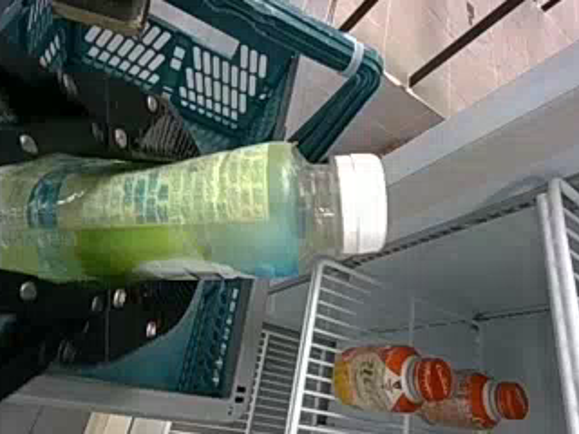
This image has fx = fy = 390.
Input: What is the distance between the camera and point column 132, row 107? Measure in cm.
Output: 14.6 cm
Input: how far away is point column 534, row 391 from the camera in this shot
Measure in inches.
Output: 20.2 in
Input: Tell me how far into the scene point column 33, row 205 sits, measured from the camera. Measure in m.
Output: 0.159 m
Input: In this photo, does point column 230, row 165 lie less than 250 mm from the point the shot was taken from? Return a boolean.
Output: True
